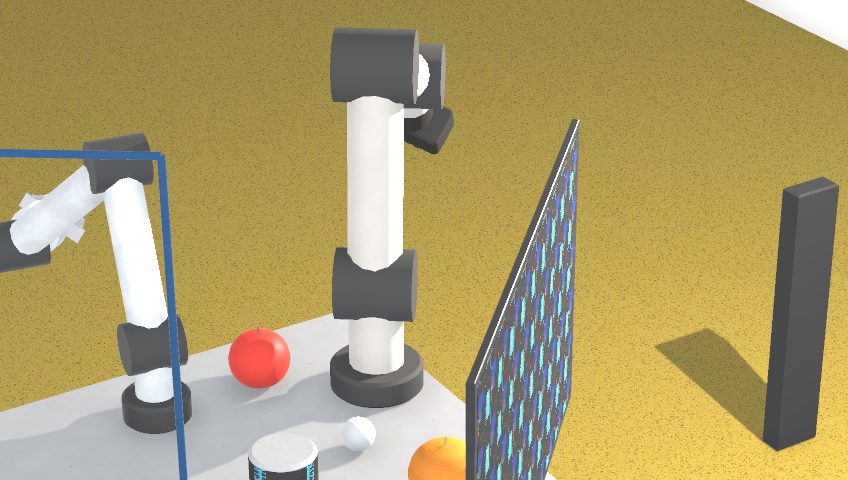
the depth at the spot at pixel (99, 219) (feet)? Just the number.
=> 16.6
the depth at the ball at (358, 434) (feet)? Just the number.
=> 7.8
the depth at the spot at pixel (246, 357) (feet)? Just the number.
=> 8.2
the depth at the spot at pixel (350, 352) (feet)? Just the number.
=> 8.2
